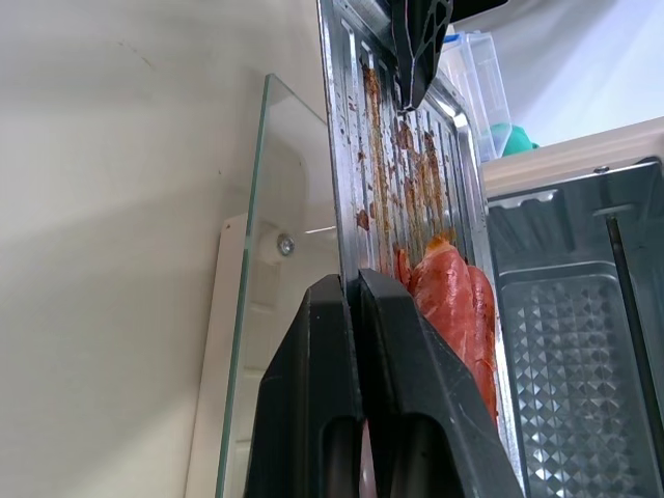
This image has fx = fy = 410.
measured depth of the spot at pixel <607, 410>: 317 mm
range to the spot at pixel <554, 380>: 342 mm
the spot at pixel <393, 368> depth: 62 mm
the spot at pixel <368, 115> depth from viewpoint: 140 mm
the spot at pixel <596, 153> z-depth: 247 mm
sensor-to-spot at pixel <90, 129> distance: 143 mm
